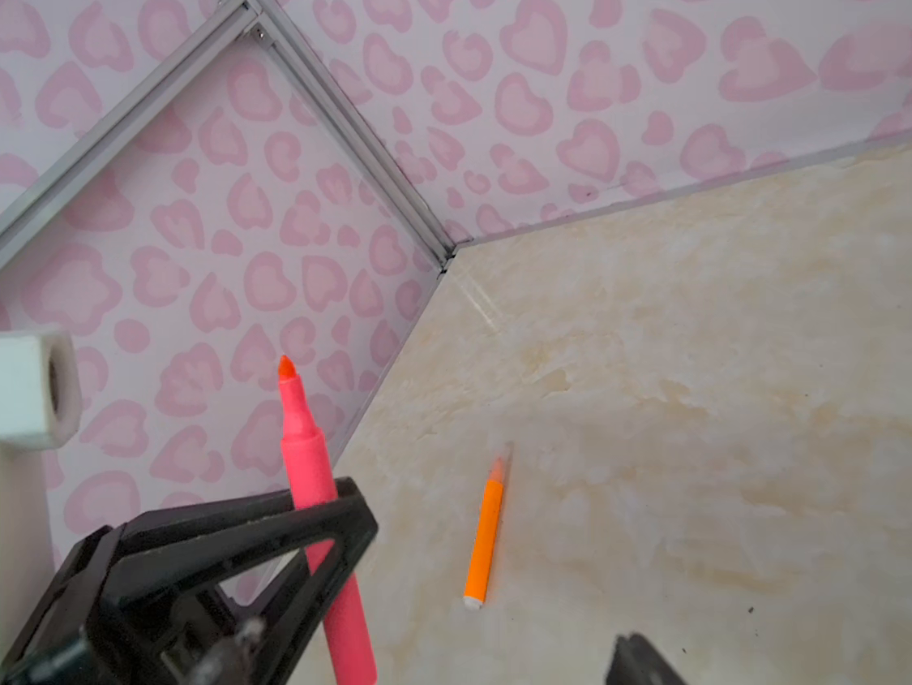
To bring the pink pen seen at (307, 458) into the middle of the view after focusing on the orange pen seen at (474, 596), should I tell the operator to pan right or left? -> Left.
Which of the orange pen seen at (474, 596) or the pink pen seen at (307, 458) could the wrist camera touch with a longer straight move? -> The orange pen.
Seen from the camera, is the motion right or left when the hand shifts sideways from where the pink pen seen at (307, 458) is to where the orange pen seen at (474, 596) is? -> Right.
